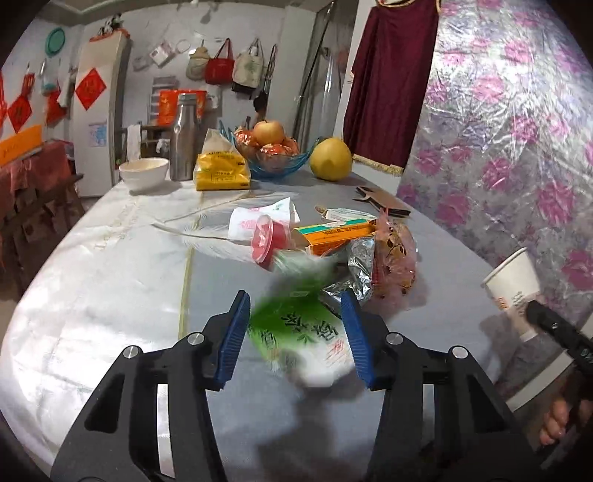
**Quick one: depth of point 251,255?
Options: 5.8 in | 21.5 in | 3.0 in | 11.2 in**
11.2 in

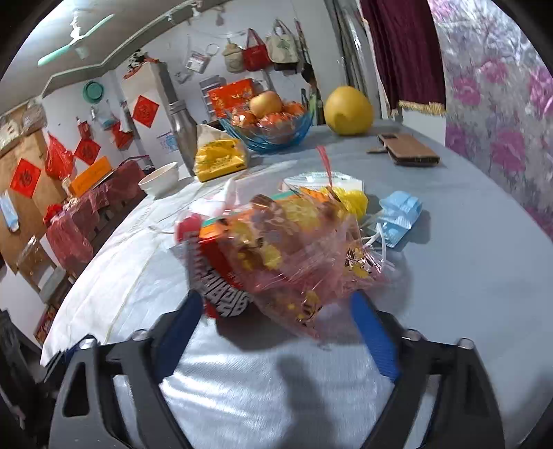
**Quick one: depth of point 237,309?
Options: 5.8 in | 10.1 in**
5.8 in

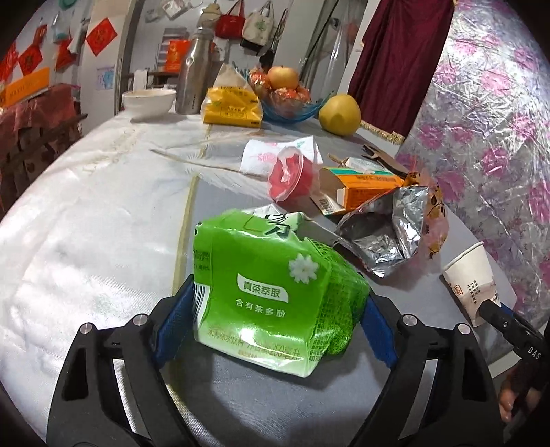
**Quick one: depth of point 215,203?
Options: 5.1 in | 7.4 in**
7.4 in

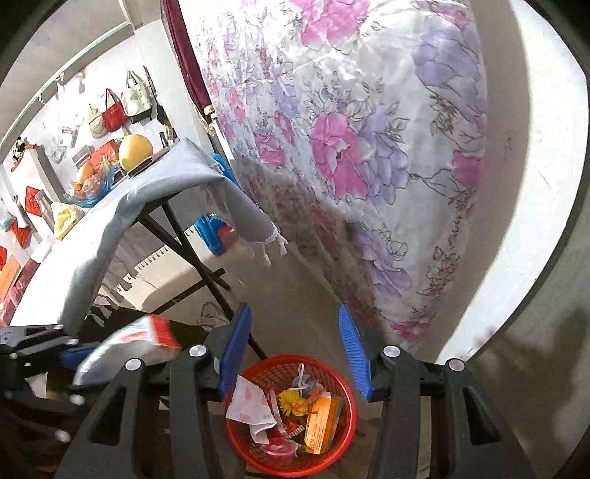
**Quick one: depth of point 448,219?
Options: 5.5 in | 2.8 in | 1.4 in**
5.5 in

